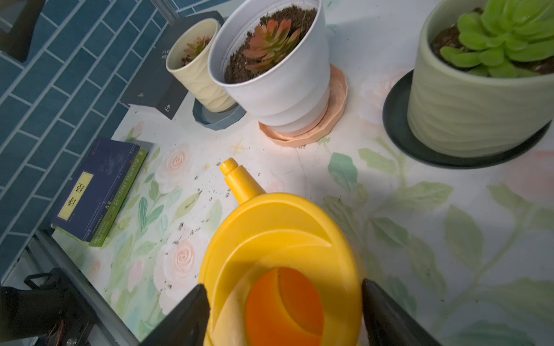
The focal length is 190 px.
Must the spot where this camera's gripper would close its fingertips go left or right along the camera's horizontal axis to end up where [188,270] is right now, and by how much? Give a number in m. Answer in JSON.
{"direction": "left", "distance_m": 0.129}

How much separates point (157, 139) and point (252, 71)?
0.33 metres

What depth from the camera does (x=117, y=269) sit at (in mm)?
334

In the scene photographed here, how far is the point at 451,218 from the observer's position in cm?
17.8

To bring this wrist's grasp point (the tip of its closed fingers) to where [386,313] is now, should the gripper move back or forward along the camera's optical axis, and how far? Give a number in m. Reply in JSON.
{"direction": "back", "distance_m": 0.019}

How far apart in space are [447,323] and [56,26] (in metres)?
0.89

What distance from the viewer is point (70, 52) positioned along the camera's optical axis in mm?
511

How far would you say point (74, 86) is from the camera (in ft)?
1.73

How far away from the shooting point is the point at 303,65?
175 millimetres

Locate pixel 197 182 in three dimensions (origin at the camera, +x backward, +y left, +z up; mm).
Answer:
(-331, 139, -6)

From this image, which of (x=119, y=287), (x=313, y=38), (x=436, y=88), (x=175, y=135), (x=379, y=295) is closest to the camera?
(x=379, y=295)

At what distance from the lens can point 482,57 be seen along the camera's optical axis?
0.13 metres

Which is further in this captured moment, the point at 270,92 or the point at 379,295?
the point at 270,92

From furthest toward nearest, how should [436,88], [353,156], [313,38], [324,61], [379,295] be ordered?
[353,156] > [324,61] > [313,38] > [436,88] > [379,295]

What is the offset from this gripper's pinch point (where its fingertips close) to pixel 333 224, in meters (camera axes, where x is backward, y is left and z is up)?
(-0.002, -0.027, 0.030)

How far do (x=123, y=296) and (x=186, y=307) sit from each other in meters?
0.33

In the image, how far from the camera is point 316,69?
0.19 metres

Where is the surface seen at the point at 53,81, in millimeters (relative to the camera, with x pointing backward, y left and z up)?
(-496, 577, 234)

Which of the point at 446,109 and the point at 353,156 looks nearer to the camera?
the point at 446,109

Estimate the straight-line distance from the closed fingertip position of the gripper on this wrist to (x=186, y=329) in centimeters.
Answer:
4.3

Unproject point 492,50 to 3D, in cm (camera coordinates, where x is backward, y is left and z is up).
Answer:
(-13.1, -14.5, 8.2)

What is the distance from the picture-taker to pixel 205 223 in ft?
0.96

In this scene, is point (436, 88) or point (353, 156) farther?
point (353, 156)

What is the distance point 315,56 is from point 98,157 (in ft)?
1.60

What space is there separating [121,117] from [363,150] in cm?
74.2

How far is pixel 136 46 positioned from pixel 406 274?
0.87 m

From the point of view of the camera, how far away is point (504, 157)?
0.548 ft
